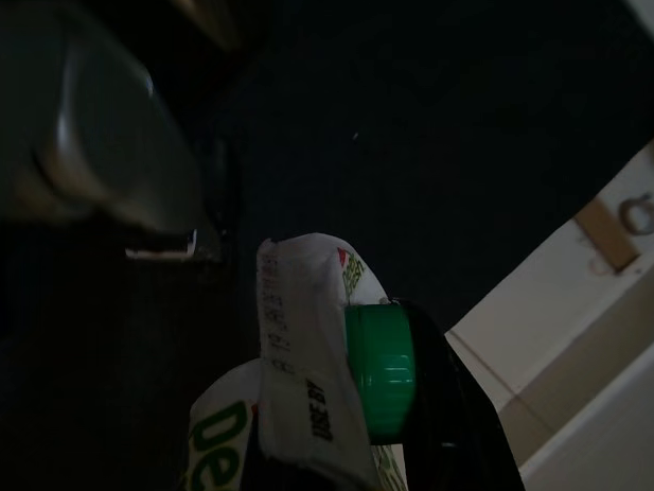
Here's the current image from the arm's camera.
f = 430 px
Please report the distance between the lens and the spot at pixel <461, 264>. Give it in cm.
61.6 cm
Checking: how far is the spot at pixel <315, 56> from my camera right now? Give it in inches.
21.4 in
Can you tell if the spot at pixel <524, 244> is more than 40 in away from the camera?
No
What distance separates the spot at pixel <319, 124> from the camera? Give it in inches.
22.0 in
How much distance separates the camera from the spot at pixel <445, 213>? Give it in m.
0.599 m
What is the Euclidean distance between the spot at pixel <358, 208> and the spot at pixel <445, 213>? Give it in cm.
12.3 cm
